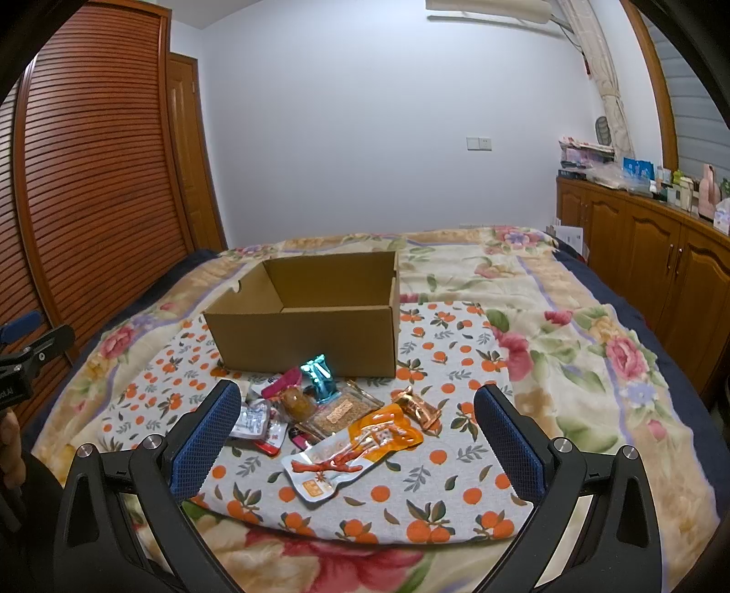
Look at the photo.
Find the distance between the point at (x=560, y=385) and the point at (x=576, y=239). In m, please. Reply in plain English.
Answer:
Going straight from the point at (x=560, y=385) to the point at (x=576, y=239) covers 1.512 m.
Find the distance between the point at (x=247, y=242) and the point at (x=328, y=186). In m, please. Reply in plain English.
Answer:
Going straight from the point at (x=247, y=242) to the point at (x=328, y=186) covers 0.811 m.
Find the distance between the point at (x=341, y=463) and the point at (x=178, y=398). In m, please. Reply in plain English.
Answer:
Going straight from the point at (x=341, y=463) to the point at (x=178, y=398) covers 0.327 m.
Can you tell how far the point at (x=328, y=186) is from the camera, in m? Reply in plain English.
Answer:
The depth of the point at (x=328, y=186) is 1.827 m.
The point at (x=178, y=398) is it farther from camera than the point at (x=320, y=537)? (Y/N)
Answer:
Y
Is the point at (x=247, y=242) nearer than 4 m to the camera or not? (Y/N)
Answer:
Y
